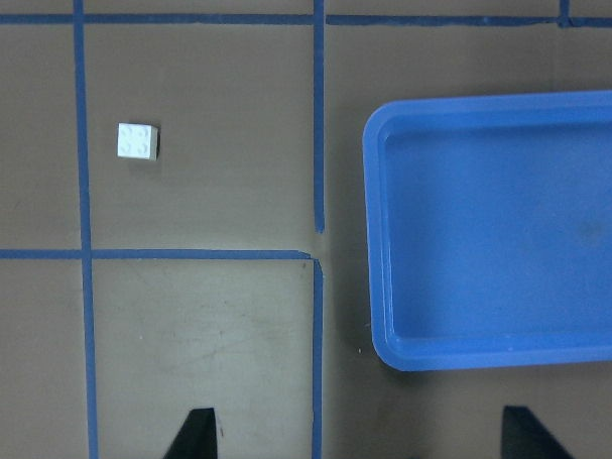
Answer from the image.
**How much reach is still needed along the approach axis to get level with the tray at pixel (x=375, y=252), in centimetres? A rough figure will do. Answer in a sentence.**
The fingertips would draw even with the tray at pixel (x=375, y=252) after a forward move of 30 cm.

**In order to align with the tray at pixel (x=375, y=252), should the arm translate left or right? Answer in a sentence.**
In this image, the tray at pixel (x=375, y=252) sits on the gripper's right.

